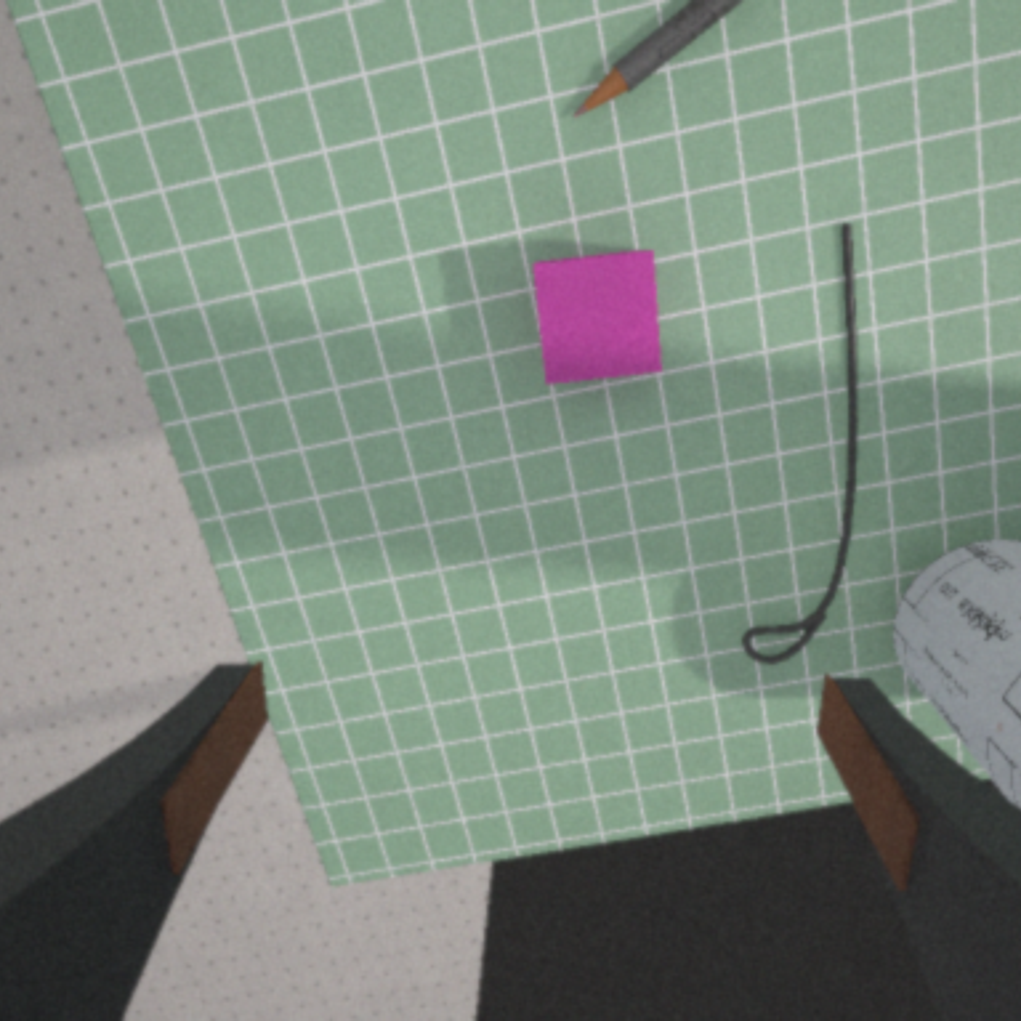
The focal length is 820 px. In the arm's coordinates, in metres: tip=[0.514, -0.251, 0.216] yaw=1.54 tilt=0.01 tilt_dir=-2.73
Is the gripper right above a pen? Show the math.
Pen: pixel (658, 49)
Spot straight below the gripper: (552, 407)
Offset right in the picture ≈ 0.032 m
Offset up in the picture ≈ 0.122 m
Picture right, in the arm's axes = (cos(yaw), sin(yaw)) = (cos(1.54), sin(1.54)) = (0.031, 1.000)
Picture up, in the arm's axes = (-sin(yaw), cos(yaw)) = (-1.000, 0.031)
Move = offset right × picture right + offset up × picture up = 0.032 × (0.031, 1.000) + 0.122 × (-1.000, 0.031) = (-0.121, 0.036) m
Goal = tip + move = (0.514, -0.251) + (-0.121, 0.036) = (0.393, -0.215) m
Distance to move = √((-0.121)² + 0.036²) = 0.126 m
Lined up (within 0.02 m)? 0.126 ≥ 0.02, so no
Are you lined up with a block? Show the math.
Block: pixel (599, 315)
Spot straight below the gripper: (552, 407)
Offset right in the picture ≈ 0.015 m
Offset up in the picture ≈ 0.038 m
Picture right, in the arm's axes = (cos(yaw), sin(yaw)) = (cos(1.54), sin(1.54)) = (0.031, 1.000)
Picture up, in the arm's axes = (-sin(yaw), cos(yaw)) = (-1.000, 0.031)
Move = offset right × picture right + offset up × picture up = 0.015 × (0.031, 1.000) + 0.038 × (-1.000, 0.031) = (-0.038, 0.016) m
Goal = tip + move = (0.514, -0.251) + (-0.038, 0.016) = (0.476, -0.235) m
Distance to move = √((-0.038)² + 0.016²) = 0.041 m
Lined up (within 0.02 m)? 0.041 ≥ 0.02, so no
